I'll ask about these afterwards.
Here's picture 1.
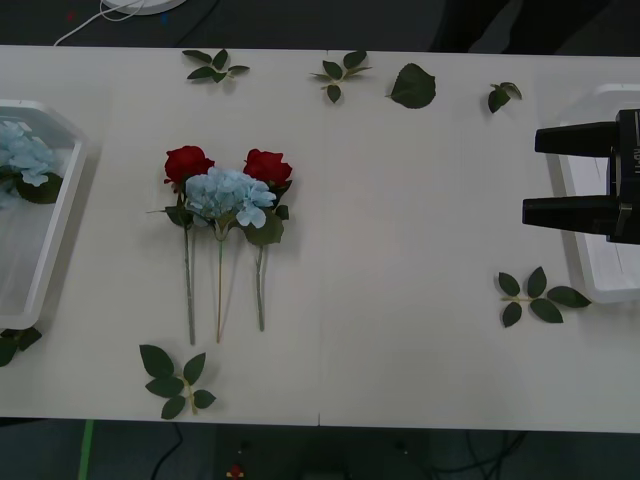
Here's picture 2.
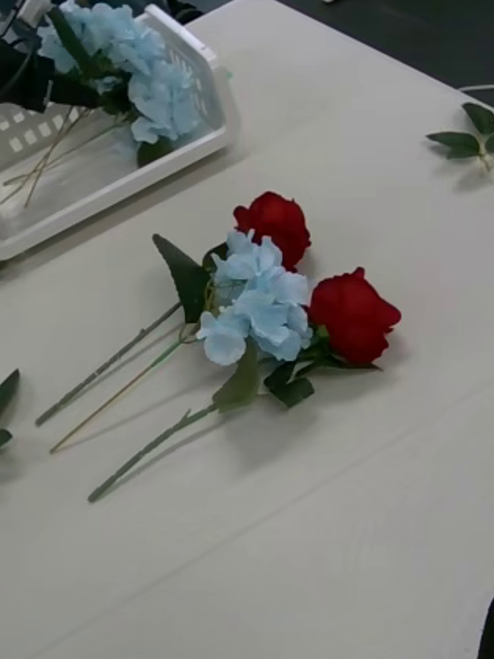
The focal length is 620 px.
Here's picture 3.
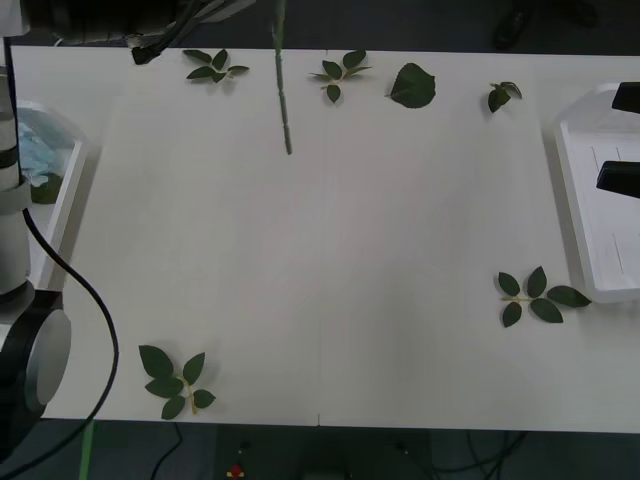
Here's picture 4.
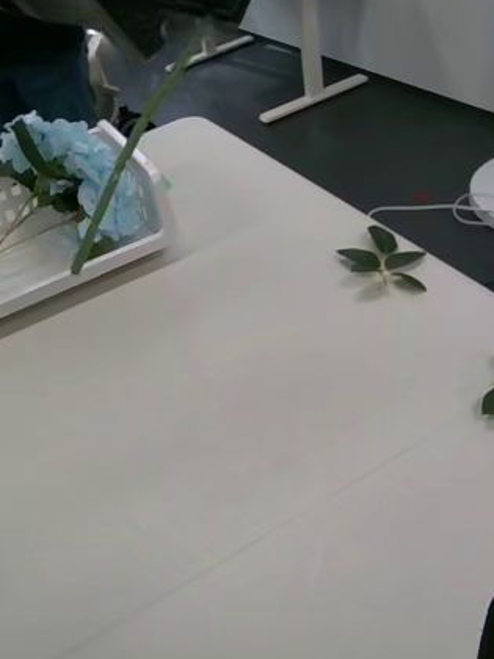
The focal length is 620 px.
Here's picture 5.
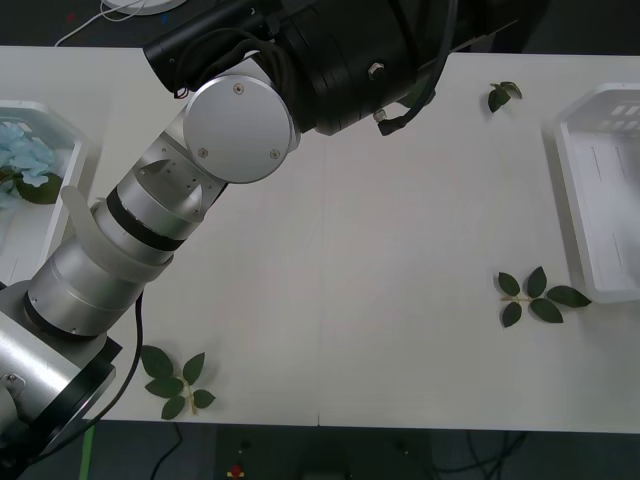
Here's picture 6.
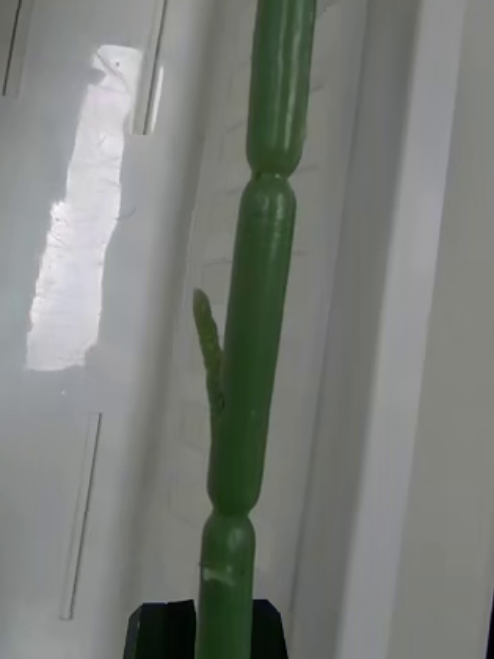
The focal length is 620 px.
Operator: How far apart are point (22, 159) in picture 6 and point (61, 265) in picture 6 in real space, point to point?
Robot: 3.9 cm or so.
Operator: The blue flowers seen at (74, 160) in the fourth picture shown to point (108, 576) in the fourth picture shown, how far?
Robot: Just about 54.5 cm.
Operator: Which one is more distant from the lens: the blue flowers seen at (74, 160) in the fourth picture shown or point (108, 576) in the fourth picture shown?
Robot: It's the blue flowers seen at (74, 160) in the fourth picture shown.
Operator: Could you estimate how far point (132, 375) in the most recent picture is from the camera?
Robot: About 22.3 cm.
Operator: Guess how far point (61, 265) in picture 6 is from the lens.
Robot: Point (61, 265) in picture 6 sits about 21.0 cm away.
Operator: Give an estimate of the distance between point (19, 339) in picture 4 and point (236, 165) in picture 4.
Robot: I'd say 48.3 cm.
